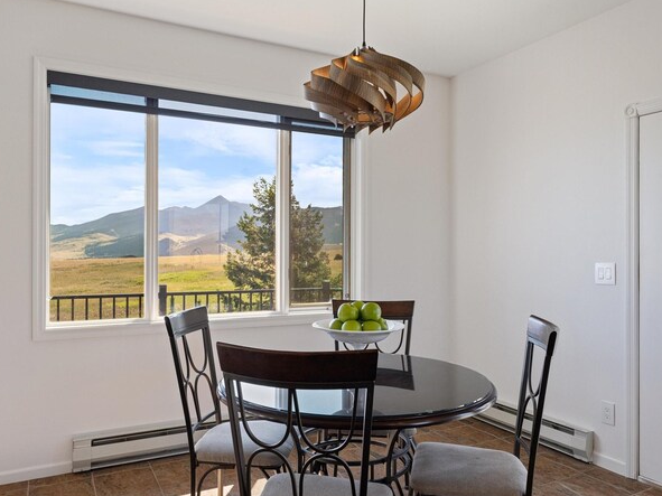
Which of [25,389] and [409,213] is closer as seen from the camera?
[25,389]

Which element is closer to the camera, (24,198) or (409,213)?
(24,198)

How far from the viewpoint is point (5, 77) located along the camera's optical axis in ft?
9.14

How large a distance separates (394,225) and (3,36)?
271cm

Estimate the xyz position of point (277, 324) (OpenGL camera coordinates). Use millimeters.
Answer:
(-365, -518, -3518)

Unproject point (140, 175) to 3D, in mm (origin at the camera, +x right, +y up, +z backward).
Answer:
(-1181, 451, -3229)

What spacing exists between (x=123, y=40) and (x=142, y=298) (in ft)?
5.06

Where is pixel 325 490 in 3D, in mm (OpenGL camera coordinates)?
(-18, -761, -1614)

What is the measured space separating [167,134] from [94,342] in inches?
52.8

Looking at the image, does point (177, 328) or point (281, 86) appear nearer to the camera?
point (177, 328)

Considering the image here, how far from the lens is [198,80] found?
3282 millimetres

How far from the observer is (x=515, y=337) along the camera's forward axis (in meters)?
3.67

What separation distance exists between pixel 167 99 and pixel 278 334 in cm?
167

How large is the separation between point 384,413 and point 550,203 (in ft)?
7.74

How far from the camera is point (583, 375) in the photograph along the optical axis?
10.4 ft

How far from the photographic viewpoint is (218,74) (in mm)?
3354

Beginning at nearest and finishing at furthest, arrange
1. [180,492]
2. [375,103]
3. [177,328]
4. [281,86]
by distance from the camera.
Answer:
[375,103] < [177,328] < [180,492] < [281,86]

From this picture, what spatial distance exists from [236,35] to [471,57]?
66.3 inches

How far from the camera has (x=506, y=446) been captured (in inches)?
130

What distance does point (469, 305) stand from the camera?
4.07m

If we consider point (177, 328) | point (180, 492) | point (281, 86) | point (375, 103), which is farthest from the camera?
point (281, 86)

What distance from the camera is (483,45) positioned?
3575 millimetres

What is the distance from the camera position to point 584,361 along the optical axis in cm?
318
